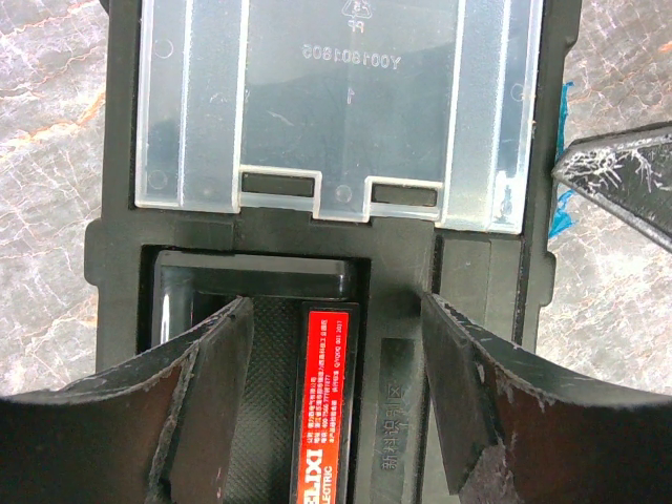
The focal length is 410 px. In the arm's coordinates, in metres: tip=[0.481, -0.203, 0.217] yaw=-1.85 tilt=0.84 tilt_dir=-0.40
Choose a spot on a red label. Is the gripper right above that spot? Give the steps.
Red label: at (328, 326)
Spot straight below the gripper: (336, 307)
Gap right in the picture ≈ -0.003 m
Gap up in the picture ≈ -0.006 m
Picture right, in the arm's axes = (cos(yaw), sin(yaw)) = (cos(-1.85), sin(-1.85)) = (-0.276, -0.961)
Picture up, in the arm's axes = (-sin(yaw), cos(yaw)) = (0.961, -0.276)
Move = gap right · picture right + gap up · picture up = -0.003 · (-0.276, -0.961) + (-0.006) · (0.961, -0.276) = (-0.005, 0.005) m
Target = tip + move = (0.481, -0.203) + (-0.005, 0.005) = (0.476, -0.198) m
Length of the move = √((-0.005)² + 0.005²) = 0.007 m
Lined up (within 0.02 m)? 0.007 < 0.02, so yes
